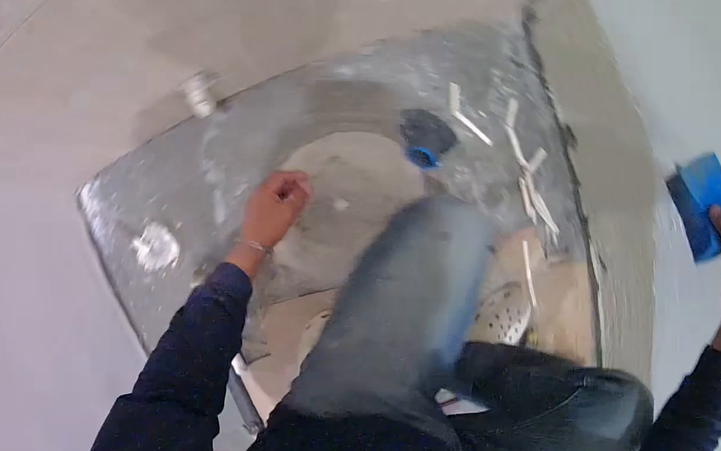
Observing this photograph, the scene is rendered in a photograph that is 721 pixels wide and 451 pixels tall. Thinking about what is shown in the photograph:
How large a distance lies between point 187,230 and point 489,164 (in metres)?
0.61

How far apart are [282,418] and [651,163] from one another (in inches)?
25.43

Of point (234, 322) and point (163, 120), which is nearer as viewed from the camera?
point (234, 322)

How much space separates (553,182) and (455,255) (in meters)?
0.42

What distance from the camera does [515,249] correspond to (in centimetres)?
70.8

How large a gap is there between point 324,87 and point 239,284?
40.3 centimetres

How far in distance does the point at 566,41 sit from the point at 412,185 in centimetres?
40.2

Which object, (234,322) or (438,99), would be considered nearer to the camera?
(234,322)

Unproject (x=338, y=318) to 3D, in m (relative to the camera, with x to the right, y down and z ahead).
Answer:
(-0.027, 0.112, 0.427)

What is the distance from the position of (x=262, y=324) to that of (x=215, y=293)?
345 millimetres

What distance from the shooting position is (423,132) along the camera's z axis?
0.65m

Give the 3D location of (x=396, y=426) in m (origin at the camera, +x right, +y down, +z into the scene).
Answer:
(0.043, 0.236, 0.379)

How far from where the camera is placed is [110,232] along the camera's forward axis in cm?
64.1

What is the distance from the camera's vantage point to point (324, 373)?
0.41 m

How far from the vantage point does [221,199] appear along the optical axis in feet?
2.16

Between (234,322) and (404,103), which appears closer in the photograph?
(234,322)

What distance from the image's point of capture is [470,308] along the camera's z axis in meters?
0.46

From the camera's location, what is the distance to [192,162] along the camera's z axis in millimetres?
650

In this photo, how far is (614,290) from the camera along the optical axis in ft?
2.05

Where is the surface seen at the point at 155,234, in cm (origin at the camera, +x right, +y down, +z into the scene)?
(-41.9, 1.1, 65.7)

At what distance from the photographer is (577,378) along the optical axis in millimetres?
370
